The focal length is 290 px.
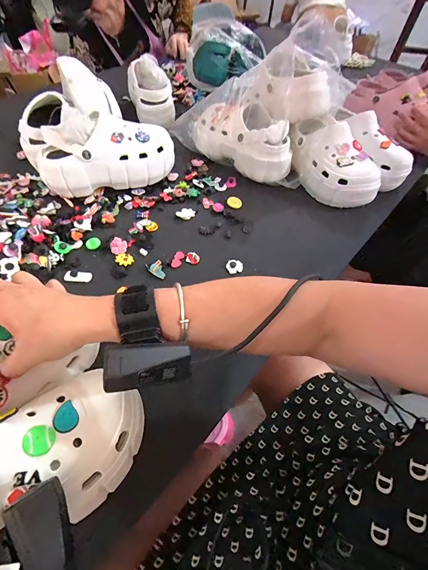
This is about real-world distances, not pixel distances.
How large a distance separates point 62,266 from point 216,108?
471 mm

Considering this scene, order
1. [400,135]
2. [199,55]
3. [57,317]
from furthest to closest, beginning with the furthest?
[199,55] > [400,135] > [57,317]

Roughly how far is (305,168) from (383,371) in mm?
476

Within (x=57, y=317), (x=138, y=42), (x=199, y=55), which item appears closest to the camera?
(x=57, y=317)

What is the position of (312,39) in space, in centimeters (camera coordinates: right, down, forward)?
(17.7, -44.2, 51.6)

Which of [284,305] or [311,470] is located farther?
[311,470]

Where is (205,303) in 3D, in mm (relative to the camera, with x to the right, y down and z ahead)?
(-8, 17, 266)

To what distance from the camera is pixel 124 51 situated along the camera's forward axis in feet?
3.596

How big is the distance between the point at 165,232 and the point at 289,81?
0.340 meters

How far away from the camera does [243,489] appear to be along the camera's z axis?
0.465 m

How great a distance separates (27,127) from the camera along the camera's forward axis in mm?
563

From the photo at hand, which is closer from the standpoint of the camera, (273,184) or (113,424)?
(113,424)

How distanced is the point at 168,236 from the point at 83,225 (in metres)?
0.147

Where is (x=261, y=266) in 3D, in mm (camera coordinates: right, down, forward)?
(83, -33, 497)

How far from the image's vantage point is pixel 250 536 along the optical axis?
1.389ft

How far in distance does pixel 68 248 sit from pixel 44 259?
1.59 inches

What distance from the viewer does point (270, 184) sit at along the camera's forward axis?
58.7 centimetres

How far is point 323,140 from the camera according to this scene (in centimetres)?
54.8

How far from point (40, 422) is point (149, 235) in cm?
33.5

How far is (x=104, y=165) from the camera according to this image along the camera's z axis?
52.1 centimetres

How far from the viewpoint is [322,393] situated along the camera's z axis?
1.763 ft

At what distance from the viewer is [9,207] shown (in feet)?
1.728
